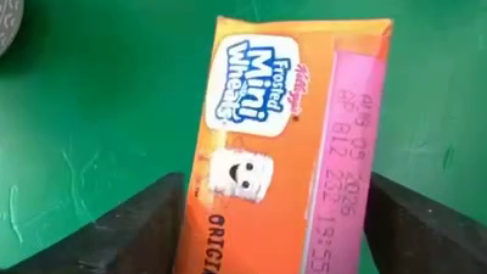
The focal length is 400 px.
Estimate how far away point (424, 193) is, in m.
0.19
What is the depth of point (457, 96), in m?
0.20
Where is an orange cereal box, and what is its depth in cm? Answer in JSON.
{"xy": [278, 188], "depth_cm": 8.6}
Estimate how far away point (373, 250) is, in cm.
9.8
